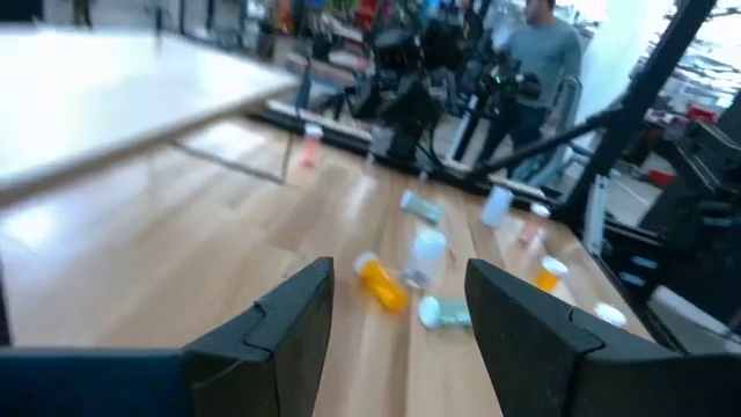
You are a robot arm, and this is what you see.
Ignore everything else; how wide is the white cap at (x=431, y=242) in mm?

About 35mm.

Any idea how far the white cap at (x=431, y=242) is from the orange bottle at (x=379, y=283) in mm?

About 70mm.

